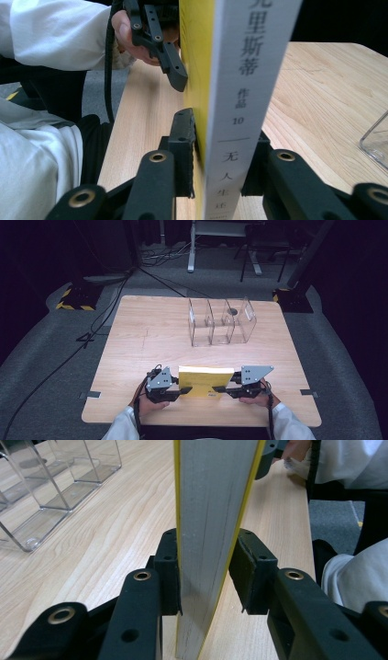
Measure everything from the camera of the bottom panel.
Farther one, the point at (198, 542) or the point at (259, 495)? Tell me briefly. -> I think the point at (259, 495).
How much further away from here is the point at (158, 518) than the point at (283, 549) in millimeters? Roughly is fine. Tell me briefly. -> 41 mm.
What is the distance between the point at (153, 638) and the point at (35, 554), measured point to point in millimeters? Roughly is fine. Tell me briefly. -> Close to 246 mm.
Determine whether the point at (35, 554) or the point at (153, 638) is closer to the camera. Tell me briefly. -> That's the point at (153, 638).
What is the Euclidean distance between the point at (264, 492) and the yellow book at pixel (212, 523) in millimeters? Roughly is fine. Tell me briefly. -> Just about 285 mm.
